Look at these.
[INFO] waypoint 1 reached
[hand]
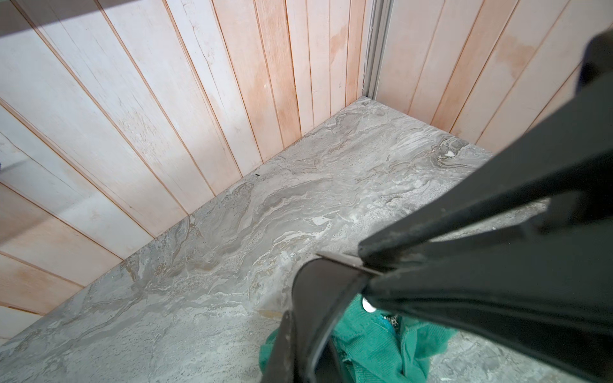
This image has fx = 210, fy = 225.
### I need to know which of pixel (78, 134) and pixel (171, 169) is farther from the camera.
pixel (171, 169)

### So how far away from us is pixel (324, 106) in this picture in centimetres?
58.3 centimeters

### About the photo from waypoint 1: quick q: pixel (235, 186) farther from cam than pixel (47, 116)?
yep

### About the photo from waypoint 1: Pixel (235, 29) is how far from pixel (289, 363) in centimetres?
43.4 centimeters

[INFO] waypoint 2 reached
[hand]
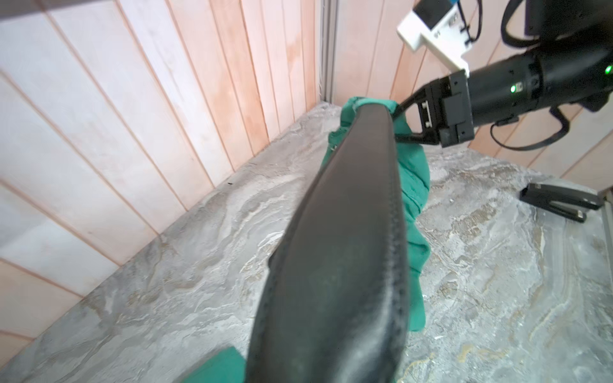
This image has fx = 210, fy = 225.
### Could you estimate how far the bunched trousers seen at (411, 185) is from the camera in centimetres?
28.4 centimeters

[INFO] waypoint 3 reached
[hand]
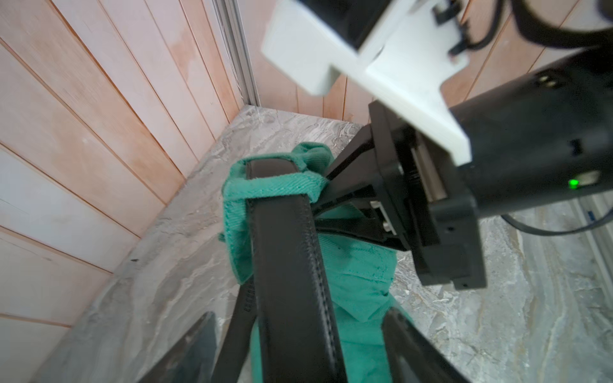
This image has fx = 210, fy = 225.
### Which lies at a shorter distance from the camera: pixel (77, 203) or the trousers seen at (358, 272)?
the trousers seen at (358, 272)

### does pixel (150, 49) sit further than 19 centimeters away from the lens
yep

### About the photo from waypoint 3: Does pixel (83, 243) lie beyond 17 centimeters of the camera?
yep

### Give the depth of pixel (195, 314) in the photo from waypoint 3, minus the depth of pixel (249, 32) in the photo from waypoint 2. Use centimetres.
-11.6 centimeters

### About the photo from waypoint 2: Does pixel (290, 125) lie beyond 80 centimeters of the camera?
nope

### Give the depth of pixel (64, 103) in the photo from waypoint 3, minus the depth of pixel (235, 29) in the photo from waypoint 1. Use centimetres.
-9.9 centimeters

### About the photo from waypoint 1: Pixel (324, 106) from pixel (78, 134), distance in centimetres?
49.2 centimeters

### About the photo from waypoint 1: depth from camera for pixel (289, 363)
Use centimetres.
6.8 centimeters

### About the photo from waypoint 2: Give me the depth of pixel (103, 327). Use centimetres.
33.3 centimeters

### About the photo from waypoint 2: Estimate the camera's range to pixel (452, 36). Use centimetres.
21.7 centimeters

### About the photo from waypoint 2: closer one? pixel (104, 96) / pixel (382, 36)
pixel (104, 96)

